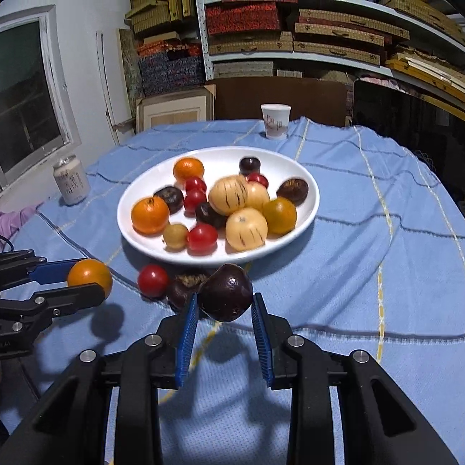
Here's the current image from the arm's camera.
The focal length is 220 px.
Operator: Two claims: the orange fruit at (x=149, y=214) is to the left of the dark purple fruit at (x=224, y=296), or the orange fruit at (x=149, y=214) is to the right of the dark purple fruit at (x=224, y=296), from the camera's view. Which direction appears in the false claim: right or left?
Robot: right
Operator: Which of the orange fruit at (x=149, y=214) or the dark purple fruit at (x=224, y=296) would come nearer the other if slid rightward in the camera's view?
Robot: the orange fruit
